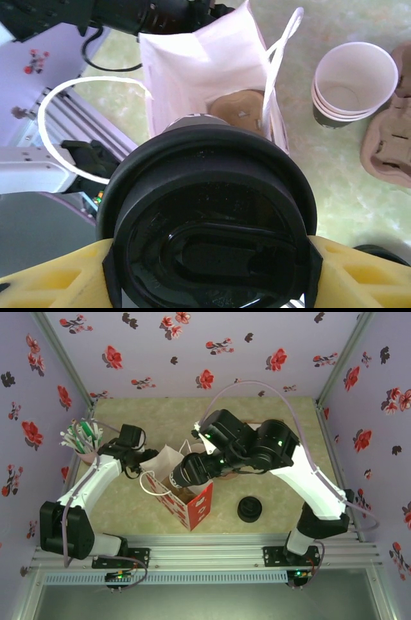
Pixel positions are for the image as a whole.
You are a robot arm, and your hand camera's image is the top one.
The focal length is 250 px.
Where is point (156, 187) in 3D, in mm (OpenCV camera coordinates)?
(-15, 10, 75)

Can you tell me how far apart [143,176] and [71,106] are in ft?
2.051

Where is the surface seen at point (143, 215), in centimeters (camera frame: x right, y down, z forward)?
(-2.0, 2.0, 8.0)

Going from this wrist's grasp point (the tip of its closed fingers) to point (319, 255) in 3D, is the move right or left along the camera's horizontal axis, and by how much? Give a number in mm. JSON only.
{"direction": "right", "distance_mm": 33}

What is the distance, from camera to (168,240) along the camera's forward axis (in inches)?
3.25

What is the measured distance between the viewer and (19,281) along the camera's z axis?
64 mm

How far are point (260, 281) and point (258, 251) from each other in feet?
0.039

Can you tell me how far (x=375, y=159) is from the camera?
0.375 metres

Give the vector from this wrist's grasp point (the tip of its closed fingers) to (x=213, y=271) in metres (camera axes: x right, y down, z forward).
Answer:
(0.000, 0.005, -0.005)

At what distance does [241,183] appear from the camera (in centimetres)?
7.8

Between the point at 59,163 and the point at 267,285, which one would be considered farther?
the point at 59,163

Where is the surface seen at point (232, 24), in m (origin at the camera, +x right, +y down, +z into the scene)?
(0.023, -0.121, 0.230)

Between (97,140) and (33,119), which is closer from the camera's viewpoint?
(97,140)

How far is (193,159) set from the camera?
8.2cm

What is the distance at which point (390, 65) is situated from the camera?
11.20 inches

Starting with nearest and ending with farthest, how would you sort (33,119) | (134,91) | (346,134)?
(346,134) → (134,91) → (33,119)

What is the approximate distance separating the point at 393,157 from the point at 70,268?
0.447m

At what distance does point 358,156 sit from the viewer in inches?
16.07

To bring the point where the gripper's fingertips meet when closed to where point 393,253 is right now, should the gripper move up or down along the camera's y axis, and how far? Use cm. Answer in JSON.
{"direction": "down", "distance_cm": 11.4}

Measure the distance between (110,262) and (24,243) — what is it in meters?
0.689

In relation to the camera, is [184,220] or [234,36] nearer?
[184,220]

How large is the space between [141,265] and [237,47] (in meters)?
0.233

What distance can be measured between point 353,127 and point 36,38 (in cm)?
68.0

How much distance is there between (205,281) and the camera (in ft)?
0.283

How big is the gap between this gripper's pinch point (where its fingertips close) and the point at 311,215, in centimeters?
4.1

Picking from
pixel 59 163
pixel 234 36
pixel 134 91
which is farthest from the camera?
pixel 134 91

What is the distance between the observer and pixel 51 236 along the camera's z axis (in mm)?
581
